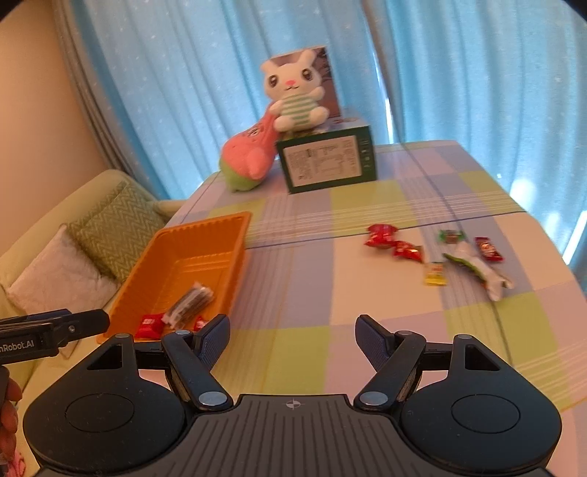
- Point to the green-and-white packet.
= x=474, y=267
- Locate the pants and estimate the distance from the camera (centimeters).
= no pants visible
